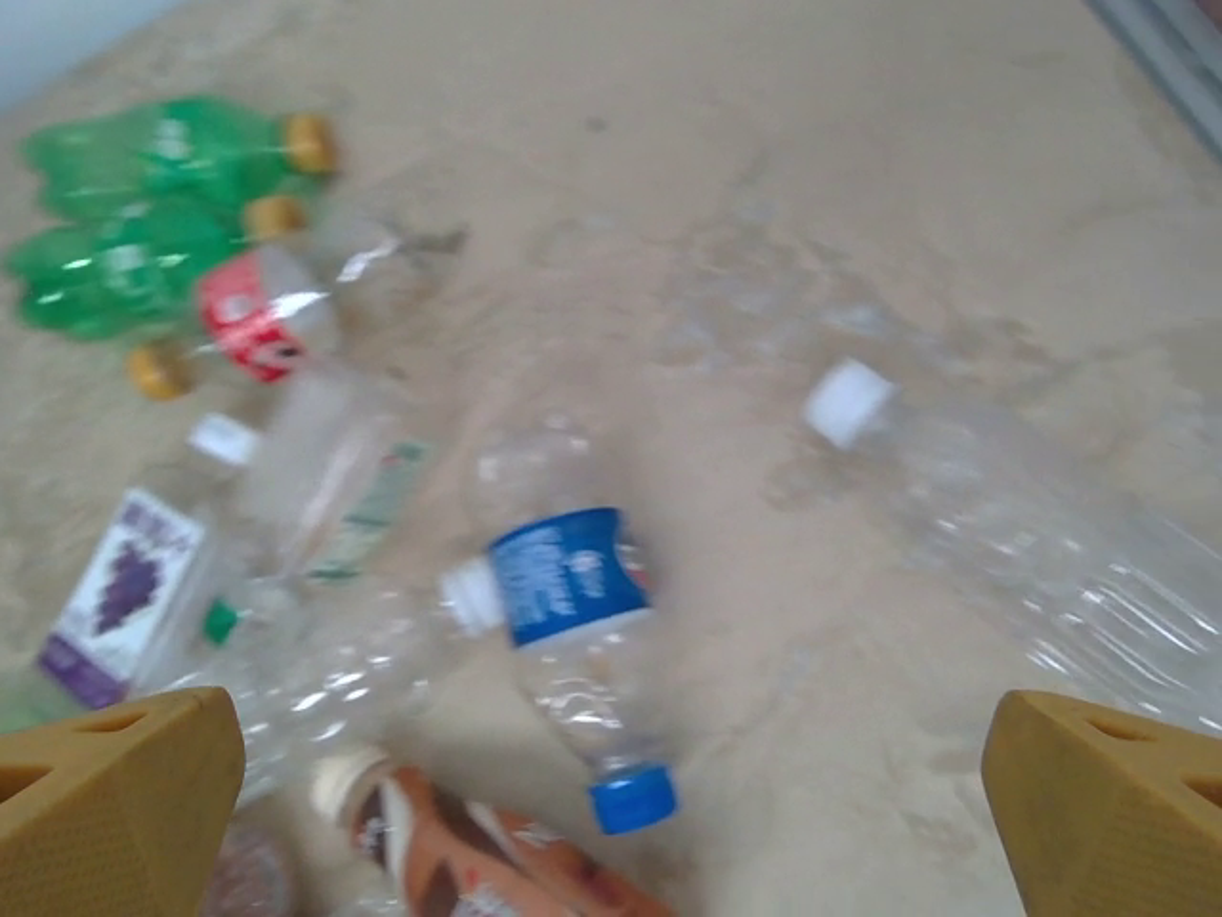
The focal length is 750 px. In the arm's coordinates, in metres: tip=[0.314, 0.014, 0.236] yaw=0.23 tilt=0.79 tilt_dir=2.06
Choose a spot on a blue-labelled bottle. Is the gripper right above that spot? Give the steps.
Blue-labelled bottle: at (569, 619)
Where the gripper would land: (757, 693)
Gap right in the image ~ -0.060 m
Gap up in the image ~ 0.025 m
Image right, in the arm's axes = (cos(yaw), sin(yaw)) = (cos(0.23), sin(0.23)) = (0.974, 0.228)
Image up, in the arm's axes = (-sin(yaw), cos(yaw)) = (-0.228, 0.974)
Move = gap right * image right + gap up * image up = -0.060 * (0.974, 0.228) + 0.025 * (-0.228, 0.974) = (-0.064, 0.011) m
New position = tip + move = (0.314, 0.014) + (-0.064, 0.011) = (0.250, 0.025) m
Length of the move = sqrt((-0.064)**2 + 0.011**2) = 0.065 m
Lined up (within 0.02 m)? 0.065 >= 0.02, so no
